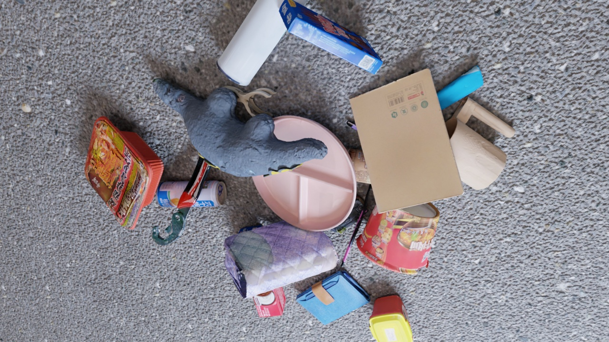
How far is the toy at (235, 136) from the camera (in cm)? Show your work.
Edge pixels: (152, 81), (301, 165)
Real span ~ 30.1 cm
Span in the image = sqrt((301 - 152)**2 + (165 - 81)**2) = 171 px
Focal length ~ 440 px
Distance from the camera = focal length * real span / span in the image = 440 * 30.1 / 171 = 77.5 cm
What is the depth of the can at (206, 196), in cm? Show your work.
Edge pixels: (156, 195), (226, 193)
Real span ~ 14.4 cm
Span in the image = sqrt((226 - 156)**2 + (195 - 193)**2) = 70 px
Distance from the camera = focal length * real span / span in the image = 440 * 14.4 / 70 = 90.5 cm
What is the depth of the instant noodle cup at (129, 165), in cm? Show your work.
Edge pixels: (87, 152), (154, 196)
Real span ~ 15.8 cm
Span in the image = sqrt((154 - 87)**2 + (196 - 152)**2) = 80 px
Distance from the camera = focal length * real span / span in the image = 440 * 15.8 / 80 = 86.9 cm
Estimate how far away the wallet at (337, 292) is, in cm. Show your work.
Edge pixels: (308, 312), (358, 283)
Real span ~ 12.6 cm
Span in the image = sqrt((358 - 308)**2 + (312 - 283)**2) = 58 px
Distance from the camera = focal length * real span / span in the image = 440 * 12.6 / 58 = 95.6 cm
